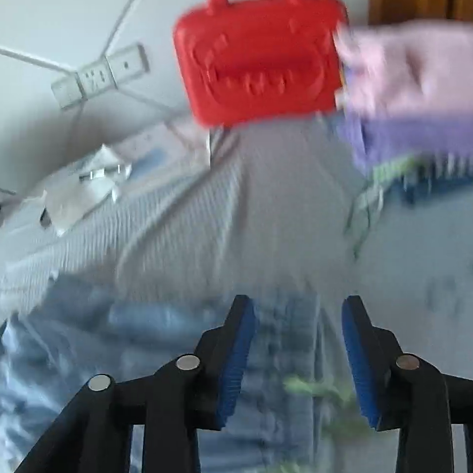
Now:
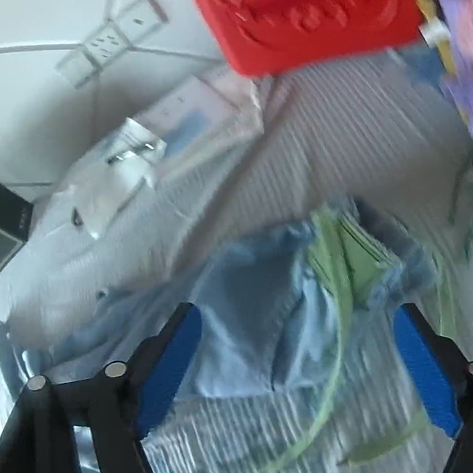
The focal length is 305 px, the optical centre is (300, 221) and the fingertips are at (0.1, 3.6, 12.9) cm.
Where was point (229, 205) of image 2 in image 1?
[176, 218]
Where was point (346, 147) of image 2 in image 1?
[272, 183]
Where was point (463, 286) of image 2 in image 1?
[351, 280]
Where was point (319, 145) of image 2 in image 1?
[252, 181]
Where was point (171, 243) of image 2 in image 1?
[125, 243]
